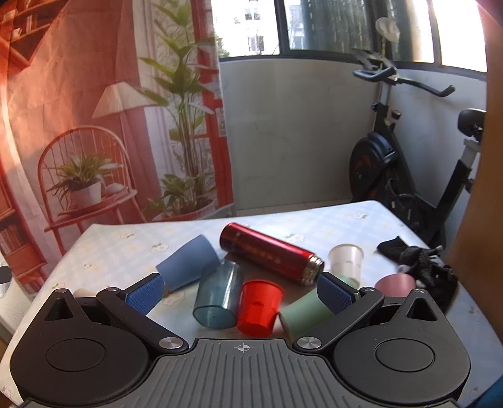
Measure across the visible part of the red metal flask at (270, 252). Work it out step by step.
Real size ≈ 5.7 cm
Endpoints: (264, 268), (277, 238)
Size in pixels = √((277 - 264)² + (268 - 238)²) = 33 px
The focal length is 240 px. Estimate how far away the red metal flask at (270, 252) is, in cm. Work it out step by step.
Distance from the camera = focal length · real size / size in pixels = 240 · 5.7 / 33 = 41.5 cm
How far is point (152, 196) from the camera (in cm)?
102.3
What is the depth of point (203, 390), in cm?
4.1
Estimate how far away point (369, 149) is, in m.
1.128
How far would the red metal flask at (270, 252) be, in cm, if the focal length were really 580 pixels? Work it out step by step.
Distance from the camera = focal length · real size / size in pixels = 580 · 5.7 / 33 = 100.2 cm
